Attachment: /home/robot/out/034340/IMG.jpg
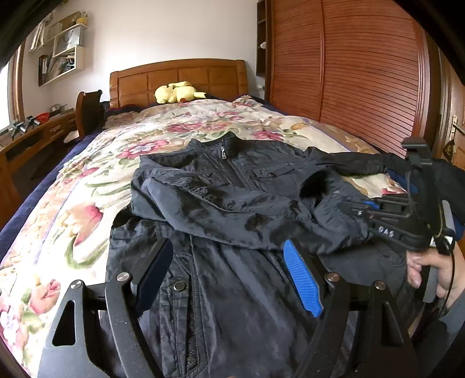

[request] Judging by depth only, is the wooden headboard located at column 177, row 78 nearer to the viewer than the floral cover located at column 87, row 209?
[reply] no
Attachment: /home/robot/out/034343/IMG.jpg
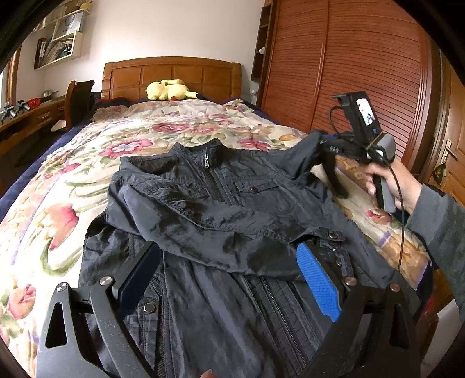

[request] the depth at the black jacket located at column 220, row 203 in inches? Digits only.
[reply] 14.7
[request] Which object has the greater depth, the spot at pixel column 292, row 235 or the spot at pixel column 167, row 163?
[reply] spot at pixel column 167, row 163
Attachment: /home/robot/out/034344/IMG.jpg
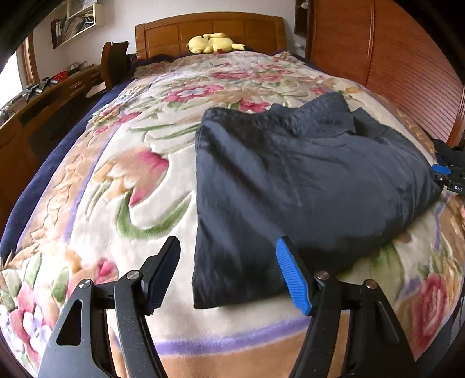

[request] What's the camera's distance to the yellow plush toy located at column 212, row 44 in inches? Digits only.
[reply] 41.8
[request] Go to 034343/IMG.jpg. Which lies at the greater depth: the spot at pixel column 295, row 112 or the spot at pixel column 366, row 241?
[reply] spot at pixel column 295, row 112
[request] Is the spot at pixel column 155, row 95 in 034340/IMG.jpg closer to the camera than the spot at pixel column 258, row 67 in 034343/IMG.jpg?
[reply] yes
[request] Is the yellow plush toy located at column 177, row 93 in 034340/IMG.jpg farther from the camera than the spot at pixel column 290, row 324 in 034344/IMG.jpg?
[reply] yes
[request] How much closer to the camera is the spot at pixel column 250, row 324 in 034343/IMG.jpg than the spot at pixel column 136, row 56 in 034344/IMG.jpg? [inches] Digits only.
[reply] 36.7
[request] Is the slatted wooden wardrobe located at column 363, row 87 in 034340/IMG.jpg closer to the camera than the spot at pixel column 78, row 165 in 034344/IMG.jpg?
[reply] no
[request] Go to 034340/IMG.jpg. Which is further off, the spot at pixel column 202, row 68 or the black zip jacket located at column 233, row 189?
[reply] spot at pixel column 202, row 68
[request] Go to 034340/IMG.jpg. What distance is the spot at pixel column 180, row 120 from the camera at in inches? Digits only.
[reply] 40.9
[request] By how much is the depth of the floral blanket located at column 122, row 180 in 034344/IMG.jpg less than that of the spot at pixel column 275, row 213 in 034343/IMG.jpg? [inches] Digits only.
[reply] 4.4
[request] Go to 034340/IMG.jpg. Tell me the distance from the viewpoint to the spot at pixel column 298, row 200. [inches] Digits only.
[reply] 13.4
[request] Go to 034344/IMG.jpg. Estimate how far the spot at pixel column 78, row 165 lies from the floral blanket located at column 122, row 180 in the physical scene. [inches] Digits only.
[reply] 7.1
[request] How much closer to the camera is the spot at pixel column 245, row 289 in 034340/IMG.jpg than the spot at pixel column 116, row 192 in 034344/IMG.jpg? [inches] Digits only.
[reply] 2.2
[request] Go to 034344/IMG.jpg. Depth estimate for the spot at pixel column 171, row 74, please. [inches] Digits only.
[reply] 32.3
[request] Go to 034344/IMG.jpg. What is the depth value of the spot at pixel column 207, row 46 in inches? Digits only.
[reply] 42.0
